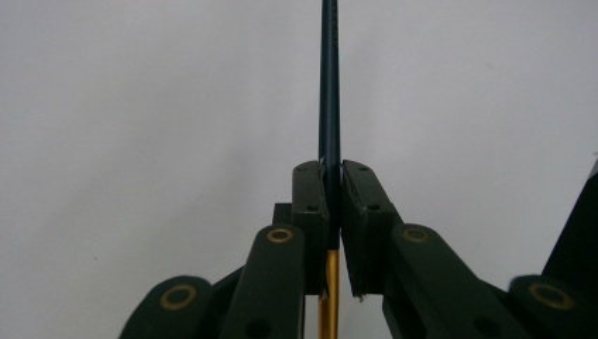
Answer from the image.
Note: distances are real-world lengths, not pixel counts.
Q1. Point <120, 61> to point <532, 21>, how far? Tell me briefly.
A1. 238mm

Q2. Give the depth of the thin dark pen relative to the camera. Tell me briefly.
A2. It's 96mm away.

